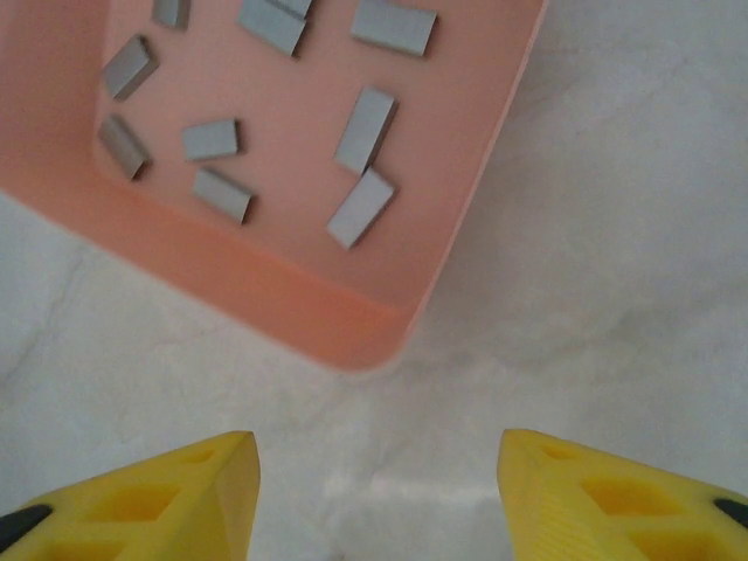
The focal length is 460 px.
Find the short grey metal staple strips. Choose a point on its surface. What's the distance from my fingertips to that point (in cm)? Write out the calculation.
Where the fingertips would meet: pixel (375, 455), depth ≈ 9.3 cm
Short grey metal staple strips: pixel (362, 208), depth ≈ 15.8 cm
Ahead = object depth − fingertip depth = 15.8 − 9.3 = 6.5 cm
Right of the fingertips ≈ -0.3 cm
Down from the fingertips ≈ -6.0 cm
Total distance = √(ahead² + right² + down²) = √(6.5² + (-0.3)² + (-6.0)²) = 8.9 cm
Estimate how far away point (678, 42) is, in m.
0.123
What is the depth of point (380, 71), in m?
0.151
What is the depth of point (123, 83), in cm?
18.7
